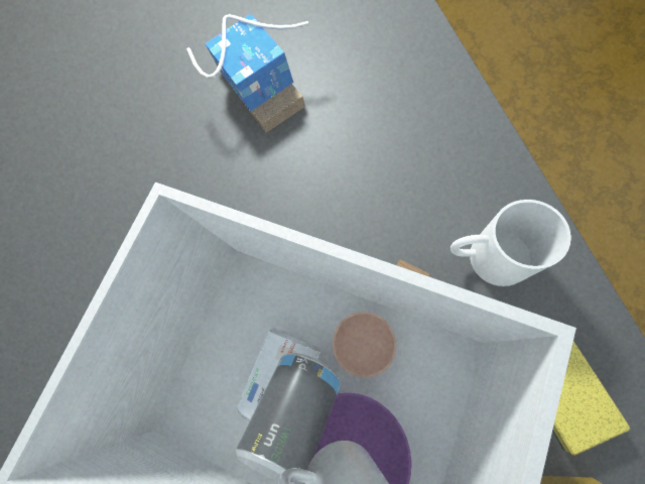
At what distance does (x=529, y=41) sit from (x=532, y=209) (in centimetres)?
134.0

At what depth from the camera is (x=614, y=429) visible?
1.393 ft

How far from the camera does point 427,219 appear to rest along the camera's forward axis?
0.553 metres

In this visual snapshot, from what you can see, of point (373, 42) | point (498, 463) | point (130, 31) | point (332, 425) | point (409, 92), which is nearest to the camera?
point (498, 463)

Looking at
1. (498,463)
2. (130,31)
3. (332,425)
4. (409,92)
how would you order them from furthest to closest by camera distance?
(130,31) → (409,92) → (332,425) → (498,463)

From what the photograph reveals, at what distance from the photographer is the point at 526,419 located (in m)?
0.289

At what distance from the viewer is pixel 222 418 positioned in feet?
1.675

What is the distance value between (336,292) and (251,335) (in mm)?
138

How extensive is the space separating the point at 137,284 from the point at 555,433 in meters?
0.513

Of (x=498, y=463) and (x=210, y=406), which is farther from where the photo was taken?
(x=210, y=406)

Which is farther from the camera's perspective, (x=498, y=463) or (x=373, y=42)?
(x=373, y=42)

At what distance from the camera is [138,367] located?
0.437 m

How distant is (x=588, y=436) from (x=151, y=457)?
0.516 metres

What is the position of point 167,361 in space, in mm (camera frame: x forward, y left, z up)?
(494, 207, -160)

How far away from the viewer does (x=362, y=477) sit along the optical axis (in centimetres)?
29.8

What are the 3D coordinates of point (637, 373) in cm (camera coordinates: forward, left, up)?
(45.8, -39.1, -16.3)

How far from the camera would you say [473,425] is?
1.359ft

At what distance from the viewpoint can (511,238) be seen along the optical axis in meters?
0.523

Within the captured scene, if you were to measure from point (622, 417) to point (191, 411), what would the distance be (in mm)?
540

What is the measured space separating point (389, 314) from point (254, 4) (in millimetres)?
649

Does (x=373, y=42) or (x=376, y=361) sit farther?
(x=373, y=42)

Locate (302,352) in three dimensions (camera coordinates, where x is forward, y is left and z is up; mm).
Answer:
(455, 24, -136)

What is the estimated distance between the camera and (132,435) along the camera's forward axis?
47.2 cm
